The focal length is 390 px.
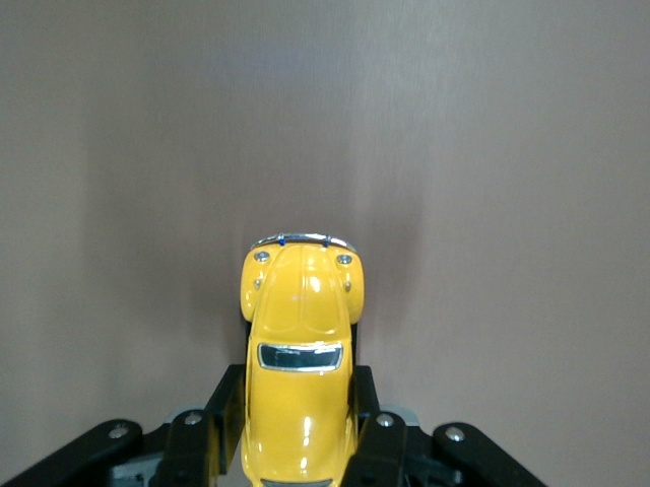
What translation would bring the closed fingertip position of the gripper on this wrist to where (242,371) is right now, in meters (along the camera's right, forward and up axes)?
(-0.022, -0.013, 0.011)

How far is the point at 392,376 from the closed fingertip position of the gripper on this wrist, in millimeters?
38

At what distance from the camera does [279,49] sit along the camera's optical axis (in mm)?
149

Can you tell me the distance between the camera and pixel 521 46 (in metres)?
0.154

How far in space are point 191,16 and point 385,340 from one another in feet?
0.484

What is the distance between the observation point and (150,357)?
159 mm

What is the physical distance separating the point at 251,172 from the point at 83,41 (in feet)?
0.259

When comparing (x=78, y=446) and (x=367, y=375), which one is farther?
(x=367, y=375)

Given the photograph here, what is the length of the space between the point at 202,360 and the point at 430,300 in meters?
0.096

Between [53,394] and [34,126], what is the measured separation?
0.107 meters

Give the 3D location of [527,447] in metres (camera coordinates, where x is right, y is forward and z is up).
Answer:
(0.087, 0.170, -0.089)

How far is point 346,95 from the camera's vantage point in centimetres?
15.2

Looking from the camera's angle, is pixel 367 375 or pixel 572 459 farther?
pixel 572 459

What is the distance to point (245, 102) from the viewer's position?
15.1cm

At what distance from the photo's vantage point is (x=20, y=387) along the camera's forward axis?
157mm

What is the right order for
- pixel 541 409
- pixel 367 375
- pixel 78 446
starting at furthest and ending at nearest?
1. pixel 541 409
2. pixel 367 375
3. pixel 78 446

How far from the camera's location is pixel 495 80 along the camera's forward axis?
15.5 cm

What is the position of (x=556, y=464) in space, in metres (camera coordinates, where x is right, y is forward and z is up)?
(0.101, 0.171, -0.097)

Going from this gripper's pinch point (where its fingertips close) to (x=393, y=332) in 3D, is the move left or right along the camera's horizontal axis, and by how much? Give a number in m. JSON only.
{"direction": "right", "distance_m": 0.038}

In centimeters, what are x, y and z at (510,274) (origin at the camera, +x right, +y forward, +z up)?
(7.6, 16.3, -1.2)

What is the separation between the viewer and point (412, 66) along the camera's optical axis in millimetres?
153

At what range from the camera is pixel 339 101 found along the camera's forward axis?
15.2 cm

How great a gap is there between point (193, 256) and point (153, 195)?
2.8cm

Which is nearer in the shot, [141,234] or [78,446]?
[78,446]

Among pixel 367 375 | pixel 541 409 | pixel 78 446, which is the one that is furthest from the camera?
pixel 541 409

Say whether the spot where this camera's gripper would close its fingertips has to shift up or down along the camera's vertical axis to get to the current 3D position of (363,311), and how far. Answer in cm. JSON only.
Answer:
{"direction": "up", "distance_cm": 3.2}

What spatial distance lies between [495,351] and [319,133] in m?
0.116
